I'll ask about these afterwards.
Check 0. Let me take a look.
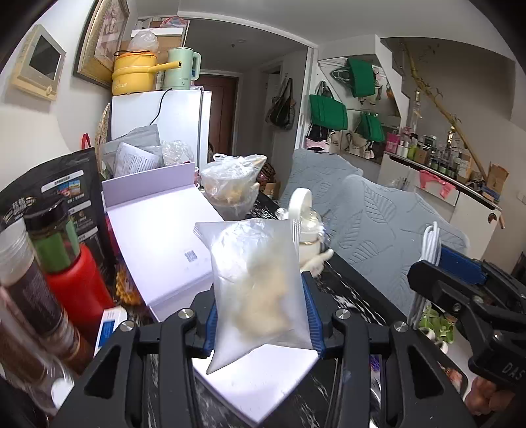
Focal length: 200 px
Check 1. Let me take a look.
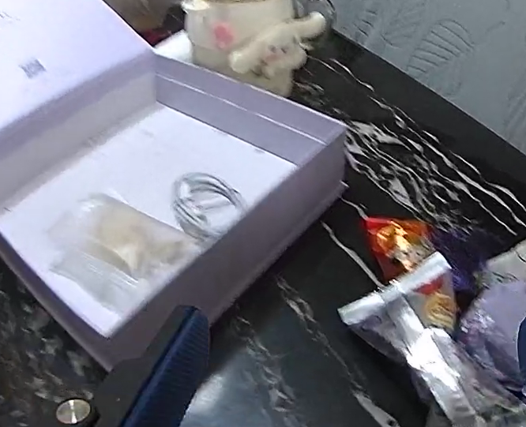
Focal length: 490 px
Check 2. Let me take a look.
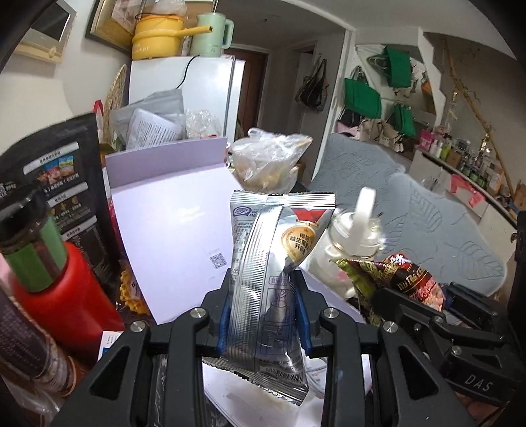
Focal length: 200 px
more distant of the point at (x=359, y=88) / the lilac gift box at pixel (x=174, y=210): the point at (x=359, y=88)
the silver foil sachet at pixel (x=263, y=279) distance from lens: 91 mm
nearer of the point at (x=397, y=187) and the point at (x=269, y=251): the point at (x=269, y=251)
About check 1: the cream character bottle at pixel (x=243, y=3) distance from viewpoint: 369 mm
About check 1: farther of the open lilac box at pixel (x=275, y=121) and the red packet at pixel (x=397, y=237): the open lilac box
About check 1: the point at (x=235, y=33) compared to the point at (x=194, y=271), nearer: the point at (x=194, y=271)
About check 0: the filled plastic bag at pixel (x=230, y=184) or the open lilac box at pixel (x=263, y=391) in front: the open lilac box
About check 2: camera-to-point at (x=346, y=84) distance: 1383 mm
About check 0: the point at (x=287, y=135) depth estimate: 2128 mm
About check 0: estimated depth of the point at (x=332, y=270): 462 mm
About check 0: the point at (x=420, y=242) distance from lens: 409 mm
